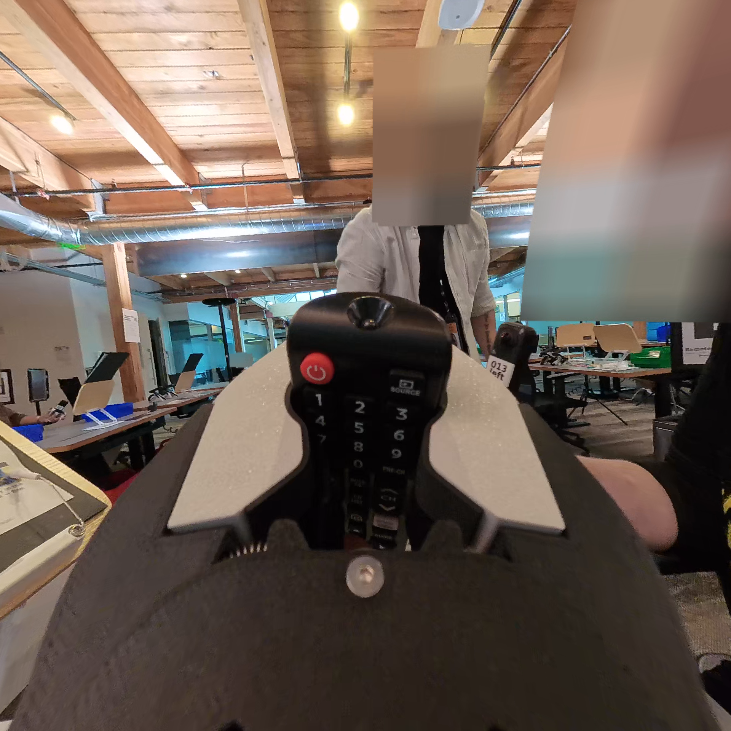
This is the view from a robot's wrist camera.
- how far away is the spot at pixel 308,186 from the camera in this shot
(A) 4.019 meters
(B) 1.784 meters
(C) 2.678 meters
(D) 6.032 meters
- (A)
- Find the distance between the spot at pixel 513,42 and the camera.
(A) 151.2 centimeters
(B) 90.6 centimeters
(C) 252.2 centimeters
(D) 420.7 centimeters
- (C)
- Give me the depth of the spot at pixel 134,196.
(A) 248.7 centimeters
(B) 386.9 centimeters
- (B)
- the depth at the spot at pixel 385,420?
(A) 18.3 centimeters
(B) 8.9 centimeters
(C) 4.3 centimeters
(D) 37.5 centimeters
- (B)
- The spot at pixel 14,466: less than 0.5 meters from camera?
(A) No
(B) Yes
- (B)
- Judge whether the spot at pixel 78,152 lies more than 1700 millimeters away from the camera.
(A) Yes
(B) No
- (A)
